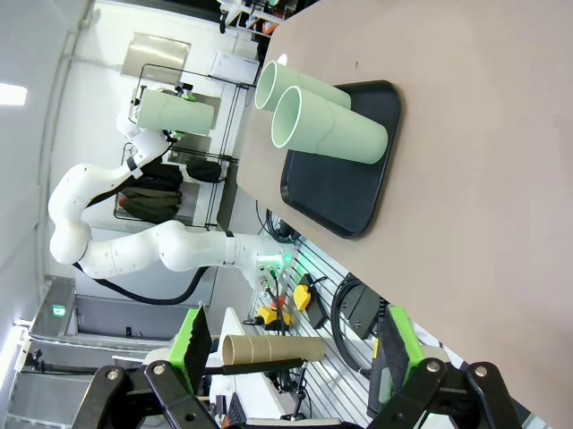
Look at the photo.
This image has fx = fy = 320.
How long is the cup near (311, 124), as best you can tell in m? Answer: 0.172
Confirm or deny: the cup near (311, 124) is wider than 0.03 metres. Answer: Yes
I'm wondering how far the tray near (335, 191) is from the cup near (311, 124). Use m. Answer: 0.201
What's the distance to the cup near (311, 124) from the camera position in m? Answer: 0.397
